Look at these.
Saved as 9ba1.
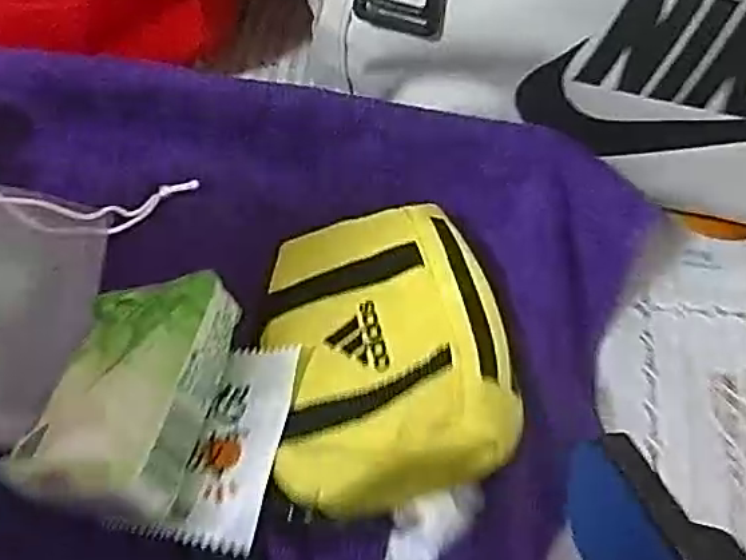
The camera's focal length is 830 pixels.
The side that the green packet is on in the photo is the left.
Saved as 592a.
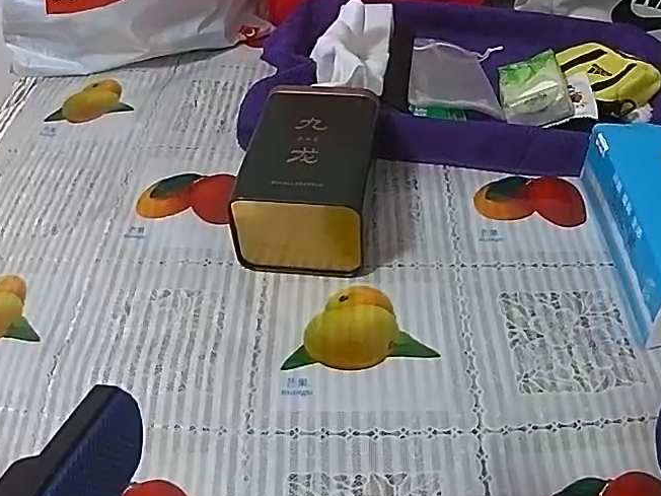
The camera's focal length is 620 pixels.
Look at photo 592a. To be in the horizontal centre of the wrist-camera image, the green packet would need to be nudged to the left.
